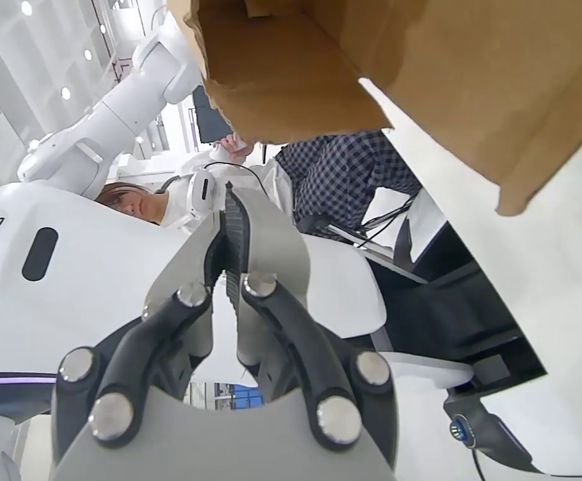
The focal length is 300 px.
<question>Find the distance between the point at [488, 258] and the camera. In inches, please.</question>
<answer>Maybe 11 in.</answer>
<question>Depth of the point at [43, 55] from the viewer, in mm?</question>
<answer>4038 mm or so.</answer>
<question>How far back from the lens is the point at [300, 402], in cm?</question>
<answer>I'd say 7 cm.</answer>
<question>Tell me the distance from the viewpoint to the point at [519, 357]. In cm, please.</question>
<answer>Looks like 61 cm.</answer>
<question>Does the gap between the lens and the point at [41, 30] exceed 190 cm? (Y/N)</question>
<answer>Y</answer>
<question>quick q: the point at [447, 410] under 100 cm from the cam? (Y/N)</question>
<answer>Y</answer>
